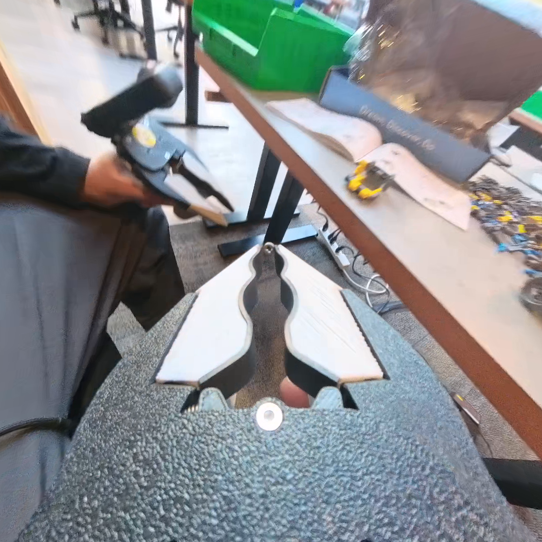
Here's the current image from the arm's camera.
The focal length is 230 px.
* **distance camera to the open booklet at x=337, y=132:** 0.36 meters
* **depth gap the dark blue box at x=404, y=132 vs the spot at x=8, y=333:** 0.21 meters
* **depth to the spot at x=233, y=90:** 0.41 meters
